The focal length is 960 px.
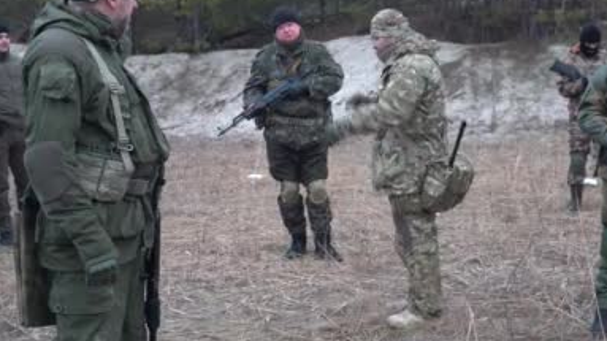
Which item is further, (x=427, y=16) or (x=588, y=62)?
(x=427, y=16)

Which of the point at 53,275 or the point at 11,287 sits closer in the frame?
the point at 53,275

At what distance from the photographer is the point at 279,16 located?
24.9 ft

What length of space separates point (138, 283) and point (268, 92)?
3.90 metres

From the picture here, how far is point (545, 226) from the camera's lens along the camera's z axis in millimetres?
8567

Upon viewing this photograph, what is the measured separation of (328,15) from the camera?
2329cm

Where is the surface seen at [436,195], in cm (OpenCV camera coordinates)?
(79, 15, 565)

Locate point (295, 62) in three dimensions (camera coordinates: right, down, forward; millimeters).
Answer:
(-63, -864, 7665)

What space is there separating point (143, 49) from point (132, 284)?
2049 cm

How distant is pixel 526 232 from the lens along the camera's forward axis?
329 inches

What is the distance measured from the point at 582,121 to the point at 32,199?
3.25 m

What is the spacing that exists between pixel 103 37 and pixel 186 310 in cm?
328

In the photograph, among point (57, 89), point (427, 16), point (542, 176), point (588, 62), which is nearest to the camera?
point (57, 89)

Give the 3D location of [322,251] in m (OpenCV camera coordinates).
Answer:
(0.16, 0.66, 7.86)

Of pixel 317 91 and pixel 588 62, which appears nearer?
pixel 317 91

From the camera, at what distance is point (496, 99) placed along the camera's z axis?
18.2m

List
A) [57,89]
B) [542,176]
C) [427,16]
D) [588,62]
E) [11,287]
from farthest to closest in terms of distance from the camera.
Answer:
1. [427,16]
2. [542,176]
3. [588,62]
4. [11,287]
5. [57,89]

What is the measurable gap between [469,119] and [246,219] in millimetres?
9119

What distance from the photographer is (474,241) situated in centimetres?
816

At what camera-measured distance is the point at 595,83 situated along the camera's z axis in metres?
5.54

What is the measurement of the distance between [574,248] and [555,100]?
10.6 metres

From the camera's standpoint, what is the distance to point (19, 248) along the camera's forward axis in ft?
12.2

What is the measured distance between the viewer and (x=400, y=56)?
18.7 ft
